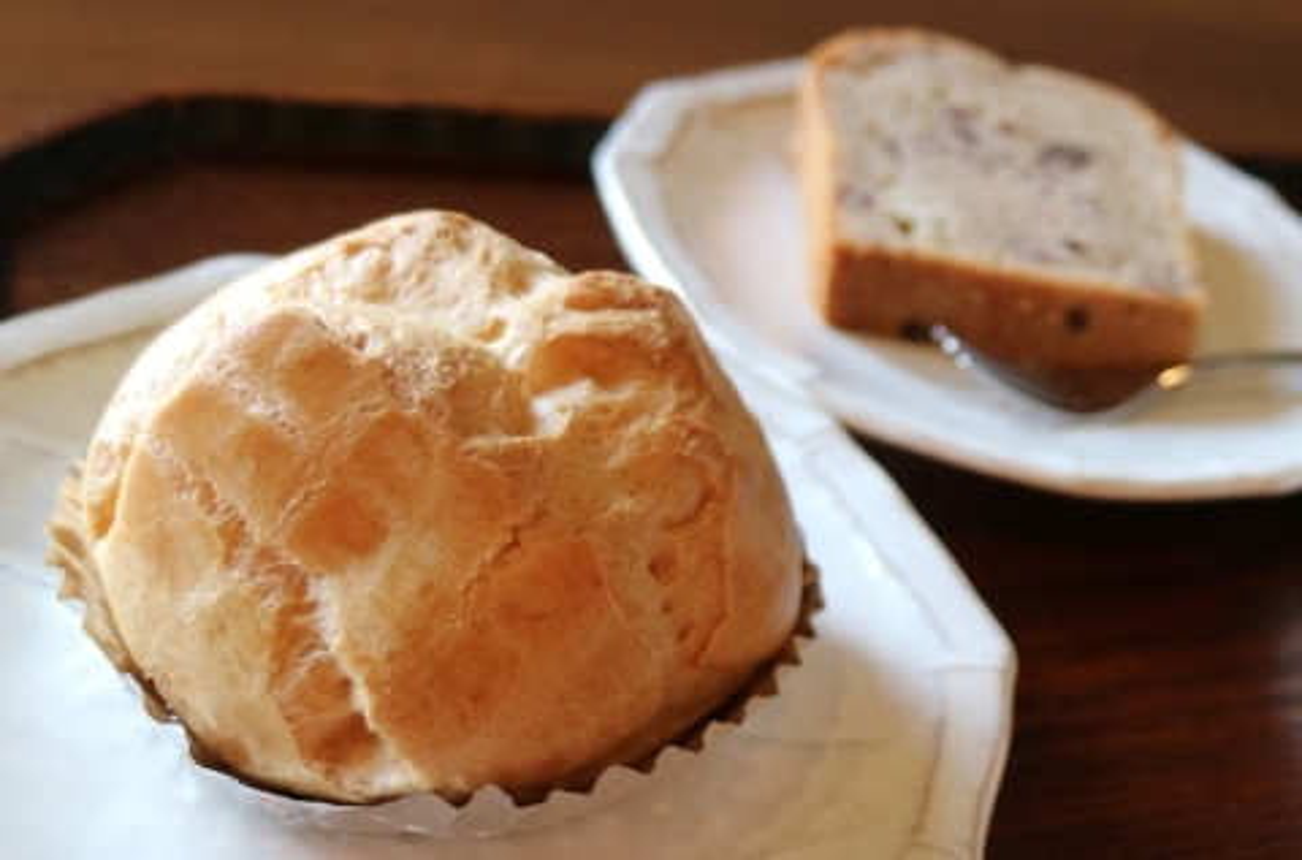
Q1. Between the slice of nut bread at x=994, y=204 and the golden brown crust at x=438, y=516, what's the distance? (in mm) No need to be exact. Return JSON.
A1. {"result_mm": 175}

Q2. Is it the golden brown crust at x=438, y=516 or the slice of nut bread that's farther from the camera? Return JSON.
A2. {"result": "slice of nut bread"}

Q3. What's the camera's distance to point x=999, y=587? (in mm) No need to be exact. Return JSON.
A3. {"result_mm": 272}

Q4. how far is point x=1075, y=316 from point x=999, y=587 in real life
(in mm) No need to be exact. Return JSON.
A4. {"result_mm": 78}

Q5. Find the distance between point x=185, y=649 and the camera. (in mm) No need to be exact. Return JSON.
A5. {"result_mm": 209}

